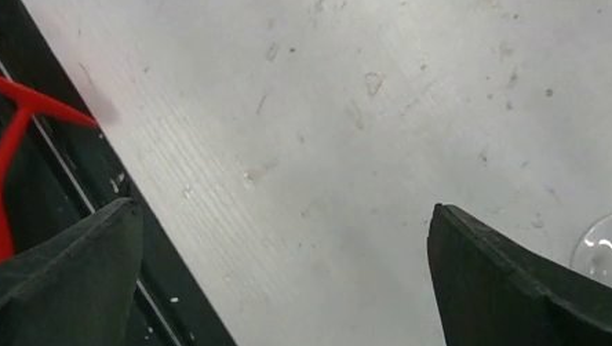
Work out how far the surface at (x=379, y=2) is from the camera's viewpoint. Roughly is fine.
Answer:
33 cm.
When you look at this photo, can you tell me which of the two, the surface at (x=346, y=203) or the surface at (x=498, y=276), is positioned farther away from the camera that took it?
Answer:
The surface at (x=346, y=203).
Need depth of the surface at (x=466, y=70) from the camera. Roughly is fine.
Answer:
33 cm.
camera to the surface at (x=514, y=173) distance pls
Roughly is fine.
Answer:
33 cm.
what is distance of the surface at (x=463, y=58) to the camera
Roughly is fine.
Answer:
33 cm.
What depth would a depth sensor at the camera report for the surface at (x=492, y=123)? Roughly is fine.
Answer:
33 cm.
